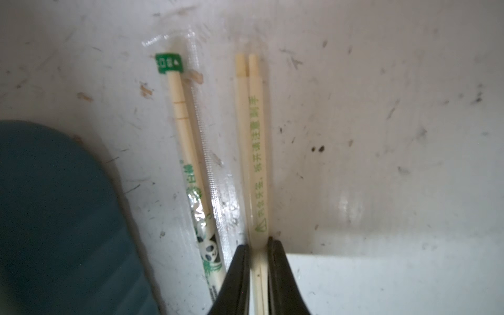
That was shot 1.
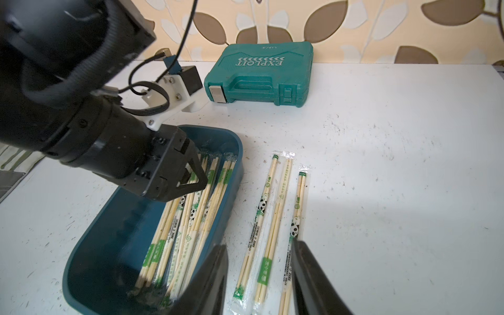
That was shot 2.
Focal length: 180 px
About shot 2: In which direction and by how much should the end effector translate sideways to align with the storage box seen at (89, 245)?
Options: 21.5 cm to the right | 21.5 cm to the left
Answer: 21.5 cm to the left
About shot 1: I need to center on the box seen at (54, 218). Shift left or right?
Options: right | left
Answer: left
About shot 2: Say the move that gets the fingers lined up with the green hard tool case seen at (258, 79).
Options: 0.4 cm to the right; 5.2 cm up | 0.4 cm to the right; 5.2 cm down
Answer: 0.4 cm to the right; 5.2 cm up
